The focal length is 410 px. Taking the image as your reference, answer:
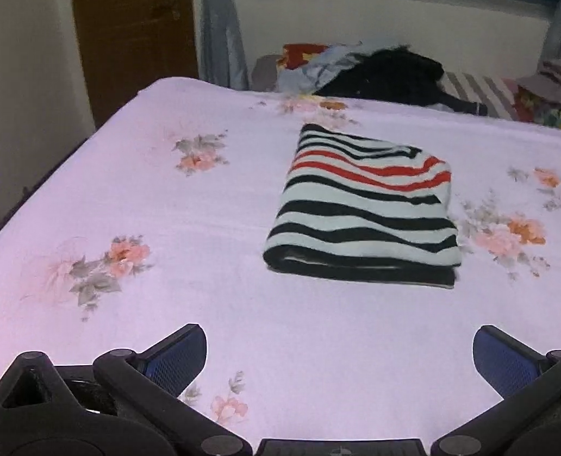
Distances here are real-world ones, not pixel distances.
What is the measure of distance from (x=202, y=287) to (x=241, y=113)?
441mm

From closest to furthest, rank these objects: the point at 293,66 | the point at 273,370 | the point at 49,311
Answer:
the point at 273,370 → the point at 49,311 → the point at 293,66

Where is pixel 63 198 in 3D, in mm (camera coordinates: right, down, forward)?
(-344, -47, 575)

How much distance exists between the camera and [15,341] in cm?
37.8

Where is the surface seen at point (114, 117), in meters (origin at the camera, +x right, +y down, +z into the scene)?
(-0.342, -0.222, 0.759)

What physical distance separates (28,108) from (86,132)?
0.61 meters

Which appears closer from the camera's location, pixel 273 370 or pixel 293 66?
pixel 273 370

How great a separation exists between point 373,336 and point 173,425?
342 mm

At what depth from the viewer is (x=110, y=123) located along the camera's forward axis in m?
0.74

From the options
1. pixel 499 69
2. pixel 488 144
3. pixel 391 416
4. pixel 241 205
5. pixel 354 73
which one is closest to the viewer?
pixel 391 416

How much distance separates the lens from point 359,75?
1.45 metres

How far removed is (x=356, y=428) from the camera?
310mm

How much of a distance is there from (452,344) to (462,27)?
2037mm

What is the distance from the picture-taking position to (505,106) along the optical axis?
1.56 m

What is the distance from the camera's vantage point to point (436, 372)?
13.53 inches

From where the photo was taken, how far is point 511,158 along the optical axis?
64.9cm

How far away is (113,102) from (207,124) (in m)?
2.05

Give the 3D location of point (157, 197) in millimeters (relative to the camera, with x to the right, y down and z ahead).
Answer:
(-182, -45, 579)

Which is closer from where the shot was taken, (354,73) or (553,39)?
(354,73)

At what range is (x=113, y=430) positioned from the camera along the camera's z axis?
6.4 centimetres

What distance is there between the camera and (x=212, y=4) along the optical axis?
1858mm

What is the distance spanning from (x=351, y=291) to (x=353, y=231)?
0.07 meters

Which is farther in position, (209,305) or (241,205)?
(241,205)
